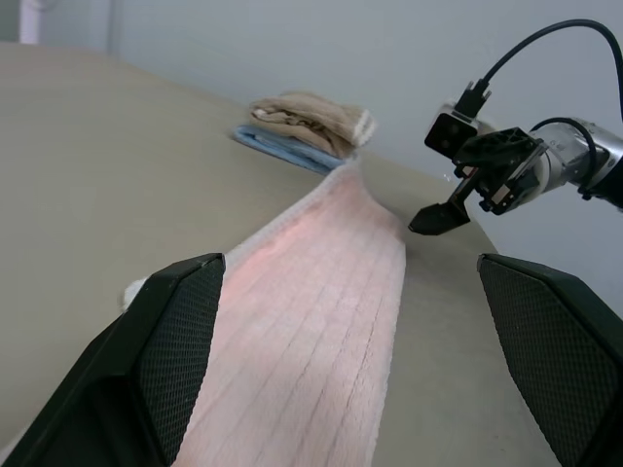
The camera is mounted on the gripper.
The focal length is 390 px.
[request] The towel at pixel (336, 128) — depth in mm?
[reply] Its depth is about 458 millimetres.
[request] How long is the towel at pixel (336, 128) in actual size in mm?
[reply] 141 millimetres end to end.
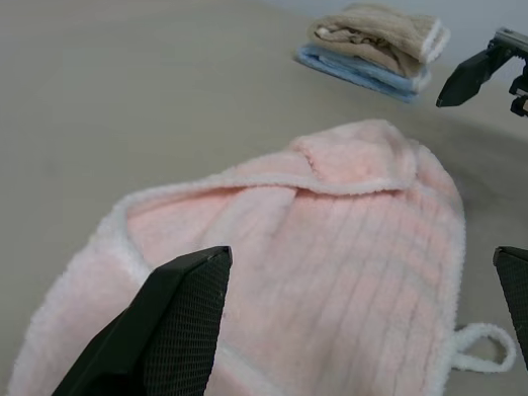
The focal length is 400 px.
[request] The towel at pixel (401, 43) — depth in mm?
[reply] Its depth is about 448 millimetres.
